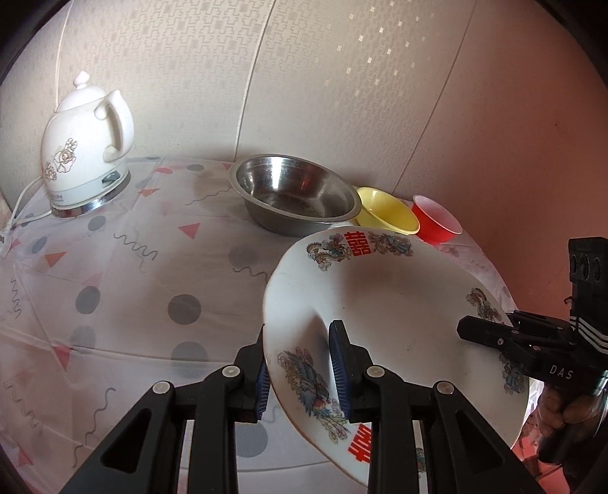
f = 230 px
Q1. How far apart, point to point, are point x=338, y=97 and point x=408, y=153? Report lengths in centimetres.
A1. 22.4 cm

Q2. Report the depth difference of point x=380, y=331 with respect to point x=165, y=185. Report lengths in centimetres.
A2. -14.1 cm

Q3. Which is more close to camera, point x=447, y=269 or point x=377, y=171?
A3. point x=447, y=269

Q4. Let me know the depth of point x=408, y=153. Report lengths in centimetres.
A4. 45.9 cm

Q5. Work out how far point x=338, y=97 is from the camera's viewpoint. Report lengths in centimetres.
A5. 33.9 cm

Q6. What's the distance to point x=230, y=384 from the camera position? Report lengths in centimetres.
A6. 6.9 cm

